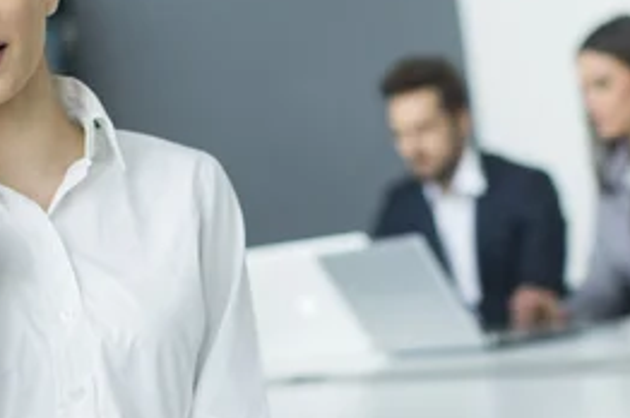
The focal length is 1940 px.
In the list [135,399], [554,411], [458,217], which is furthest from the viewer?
[458,217]

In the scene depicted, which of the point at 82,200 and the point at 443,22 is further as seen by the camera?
the point at 443,22

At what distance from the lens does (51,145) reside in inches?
81.6

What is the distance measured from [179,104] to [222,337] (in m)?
3.86

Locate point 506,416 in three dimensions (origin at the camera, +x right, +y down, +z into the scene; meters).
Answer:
(0.25, 0.27, 2.50)

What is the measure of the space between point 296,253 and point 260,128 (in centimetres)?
226

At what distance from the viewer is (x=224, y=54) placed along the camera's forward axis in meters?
5.99

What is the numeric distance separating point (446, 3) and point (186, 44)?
3.44ft

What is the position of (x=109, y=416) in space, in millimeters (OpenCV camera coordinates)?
(-208, 210, 1949)

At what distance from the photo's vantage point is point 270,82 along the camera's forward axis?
19.9ft

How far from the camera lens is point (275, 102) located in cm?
606

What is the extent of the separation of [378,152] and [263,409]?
422cm

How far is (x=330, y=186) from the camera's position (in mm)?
6155

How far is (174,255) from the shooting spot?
2.04 meters

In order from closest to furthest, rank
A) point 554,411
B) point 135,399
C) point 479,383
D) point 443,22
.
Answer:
point 135,399 < point 554,411 < point 479,383 < point 443,22

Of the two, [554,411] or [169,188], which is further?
[554,411]

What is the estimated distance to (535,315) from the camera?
176 inches

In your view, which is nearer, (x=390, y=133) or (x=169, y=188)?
(x=169, y=188)

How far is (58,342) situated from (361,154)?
432 cm

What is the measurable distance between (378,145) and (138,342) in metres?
4.34

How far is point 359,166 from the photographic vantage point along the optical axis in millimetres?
6228

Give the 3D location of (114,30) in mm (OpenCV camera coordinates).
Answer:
(-597, -533, 5773)

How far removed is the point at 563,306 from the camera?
209 inches
